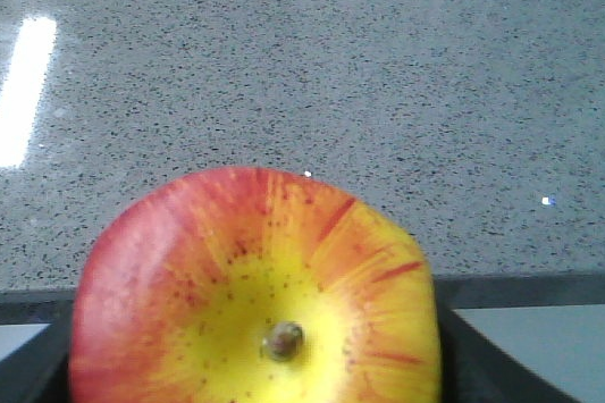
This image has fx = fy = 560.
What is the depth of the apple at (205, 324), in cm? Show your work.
Physical span ≈ 5.8 cm
Edges: (73, 324), (436, 324)
Apparent span = 436 - 73 = 363 px
Depth = focal length × physical span / apparent span = 560 × 5.8 / 363 = 8.9 cm
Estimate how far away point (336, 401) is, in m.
0.084
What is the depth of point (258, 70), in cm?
39.7
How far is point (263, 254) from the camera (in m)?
0.094
